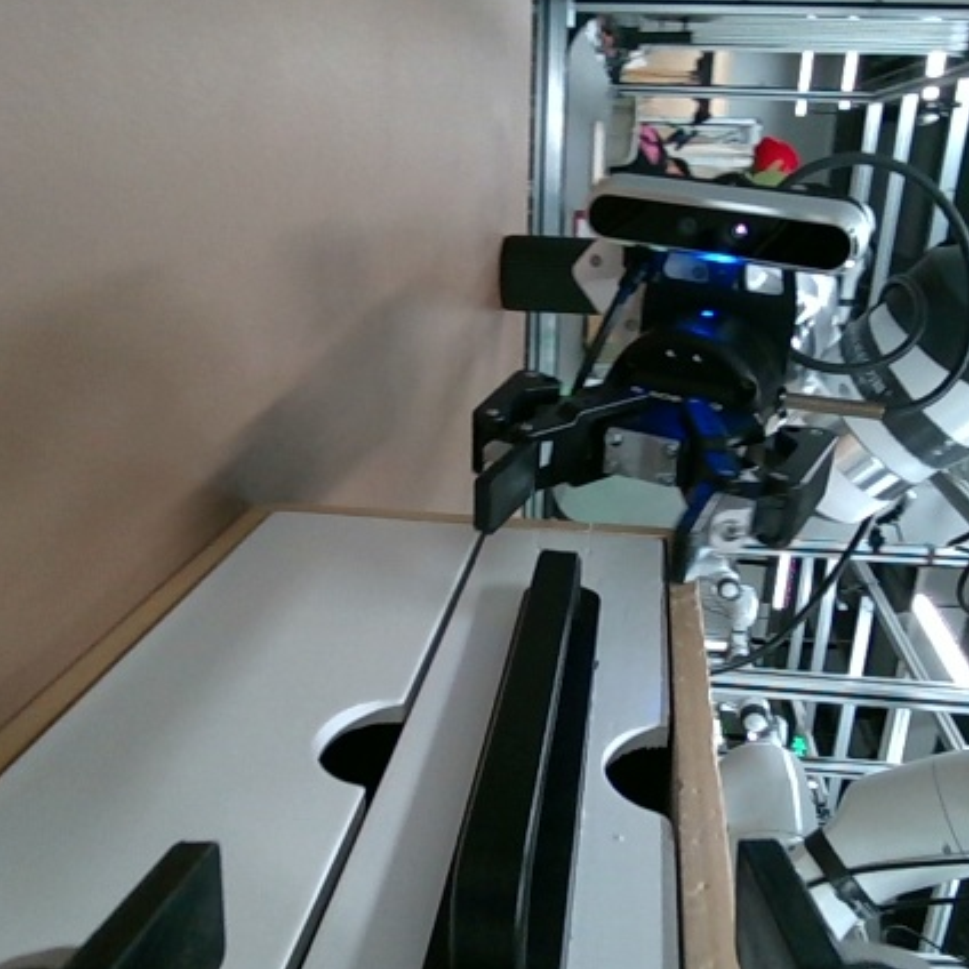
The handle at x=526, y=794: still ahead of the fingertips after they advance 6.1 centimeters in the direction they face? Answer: nope
